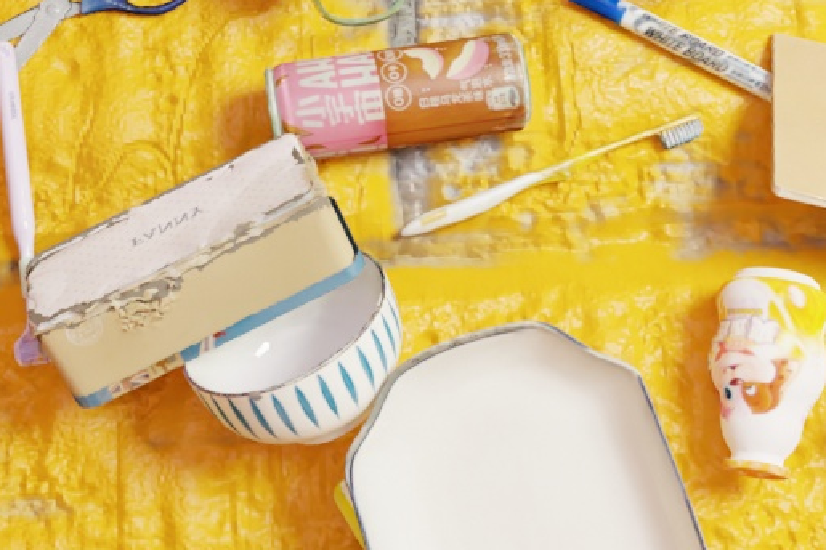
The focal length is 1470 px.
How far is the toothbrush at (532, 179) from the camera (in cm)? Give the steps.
Edges: (399, 230), (702, 124)
True span across the view ~ 18.6 cm
Span in pixels = sqrt((702 - 399)**2 + (230 - 124)**2) = 321 px
Distance from the camera = focal length * true span / span in pixels = 1470 * 18.6 / 321 = 85.2 cm
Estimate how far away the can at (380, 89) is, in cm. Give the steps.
Edges: (271, 116), (528, 79)
True span across the view ~ 14.9 cm
Span in pixels = sqrt((528 - 271)**2 + (116 - 79)**2) = 260 px
Distance from the camera = focal length * true span / span in pixels = 1470 * 14.9 / 260 = 84.2 cm
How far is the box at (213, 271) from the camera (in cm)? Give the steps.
Edges: (40, 344), (333, 199)
True span across the view ~ 17.4 cm
Span in pixels = sqrt((333 - 40)**2 + (344 - 199)**2) = 327 px
Distance from the camera = focal length * true span / span in pixels = 1470 * 17.4 / 327 = 78.2 cm
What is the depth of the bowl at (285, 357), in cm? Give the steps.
Edges: (200, 400), (393, 290)
True span across the view ~ 11.8 cm
Span in pixels = sqrt((393 - 200)**2 + (400 - 290)**2) = 222 px
Distance from the camera = focal length * true span / span in pixels = 1470 * 11.8 / 222 = 78.1 cm
